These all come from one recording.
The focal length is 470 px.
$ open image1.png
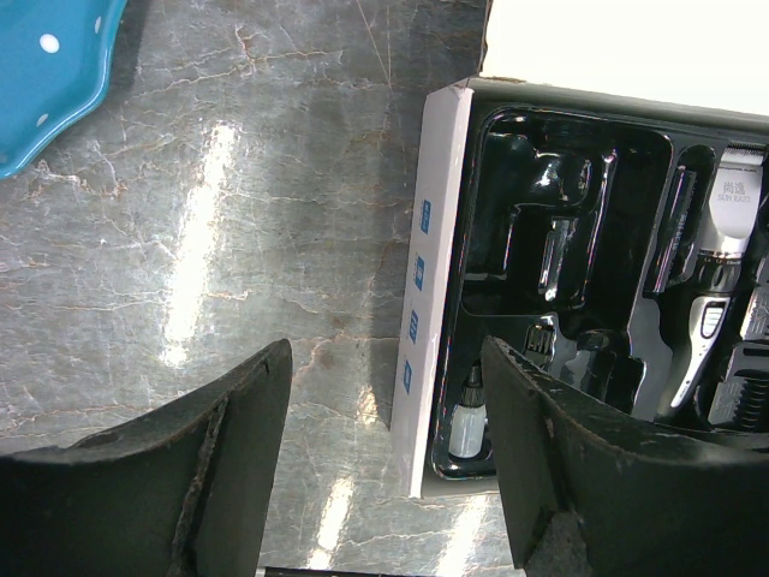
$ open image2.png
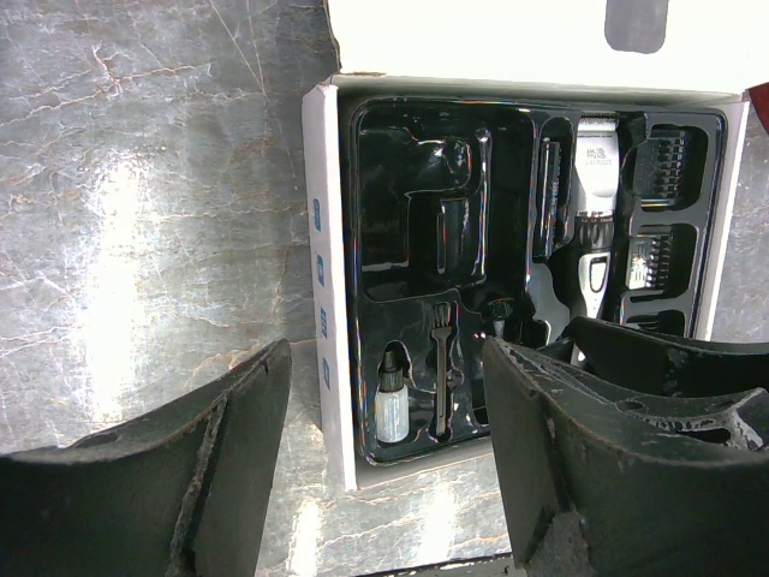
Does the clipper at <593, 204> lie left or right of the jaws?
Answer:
right
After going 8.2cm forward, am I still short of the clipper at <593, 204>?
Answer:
yes
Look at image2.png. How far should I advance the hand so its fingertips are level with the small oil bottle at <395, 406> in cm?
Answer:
3.5cm
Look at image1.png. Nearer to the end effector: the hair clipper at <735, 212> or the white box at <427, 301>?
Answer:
the white box
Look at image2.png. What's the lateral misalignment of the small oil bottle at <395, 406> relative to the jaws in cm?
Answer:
0.4cm right
